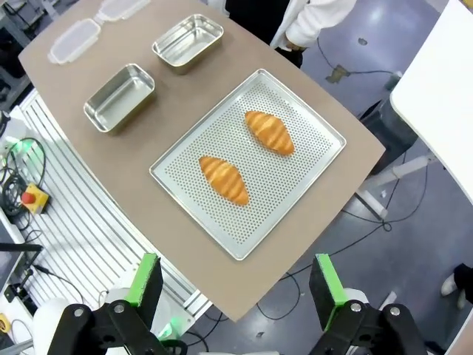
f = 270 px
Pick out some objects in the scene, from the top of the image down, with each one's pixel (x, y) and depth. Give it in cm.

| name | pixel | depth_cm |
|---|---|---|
| clear plastic lid | [83, 33] | 71.9 |
| rectangular metal container | [193, 38] | 71.0 |
| rectangular metal container | [124, 95] | 66.6 |
| croissant bread | [270, 131] | 61.3 |
| croissant bread | [222, 176] | 58.6 |
| perforated metal tray | [275, 183] | 63.5 |

